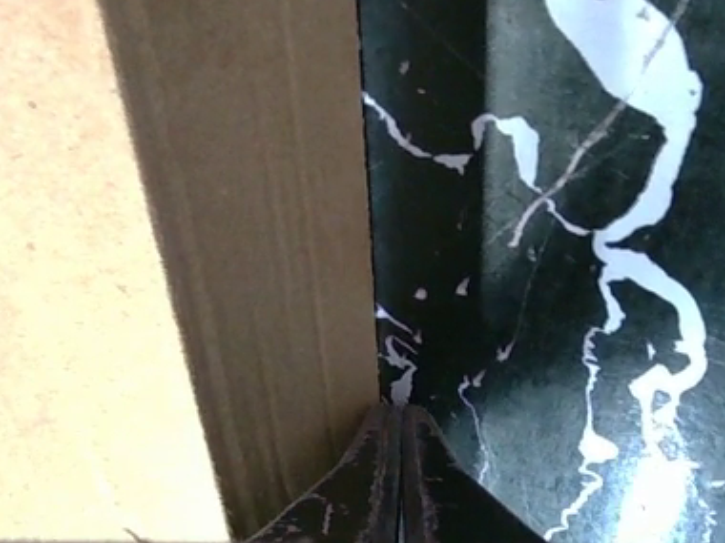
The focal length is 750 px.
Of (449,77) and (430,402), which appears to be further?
(430,402)

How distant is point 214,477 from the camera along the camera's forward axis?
0.322 feet

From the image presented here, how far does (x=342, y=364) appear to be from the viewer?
12.2cm

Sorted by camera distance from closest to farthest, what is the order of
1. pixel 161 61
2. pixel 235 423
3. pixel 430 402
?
pixel 161 61 → pixel 235 423 → pixel 430 402

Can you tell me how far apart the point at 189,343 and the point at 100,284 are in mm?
12

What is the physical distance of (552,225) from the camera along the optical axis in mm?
116

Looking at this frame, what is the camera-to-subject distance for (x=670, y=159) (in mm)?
103

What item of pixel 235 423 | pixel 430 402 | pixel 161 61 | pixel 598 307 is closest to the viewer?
pixel 161 61

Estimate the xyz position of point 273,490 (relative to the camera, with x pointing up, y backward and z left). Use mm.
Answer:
(-33, -111, 13)

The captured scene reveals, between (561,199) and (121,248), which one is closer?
(121,248)

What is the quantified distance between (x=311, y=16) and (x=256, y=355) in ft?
0.14

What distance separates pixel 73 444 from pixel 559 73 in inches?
3.49

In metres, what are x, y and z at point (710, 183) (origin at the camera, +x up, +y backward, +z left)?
(0.012, -0.102, -0.049)

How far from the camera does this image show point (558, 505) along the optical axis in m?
0.14

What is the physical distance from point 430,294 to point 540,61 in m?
0.04

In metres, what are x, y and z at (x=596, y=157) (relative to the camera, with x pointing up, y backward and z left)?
(0.017, -0.108, -0.034)

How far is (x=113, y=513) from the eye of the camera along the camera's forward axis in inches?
4.66

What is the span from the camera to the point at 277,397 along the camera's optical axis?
106mm

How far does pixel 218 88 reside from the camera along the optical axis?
8.3 centimetres

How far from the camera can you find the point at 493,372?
13.5 centimetres

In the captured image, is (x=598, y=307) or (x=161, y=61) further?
(x=598, y=307)

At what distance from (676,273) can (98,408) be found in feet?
0.28
